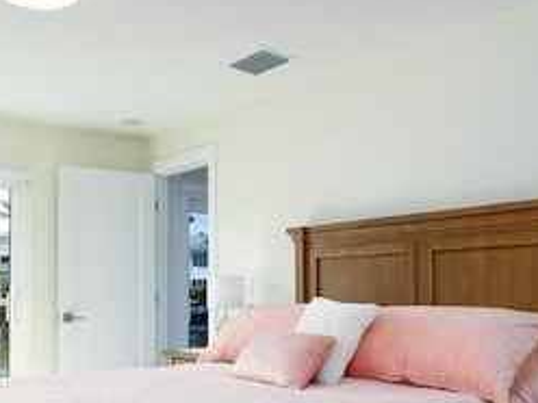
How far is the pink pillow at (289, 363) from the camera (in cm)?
260.7
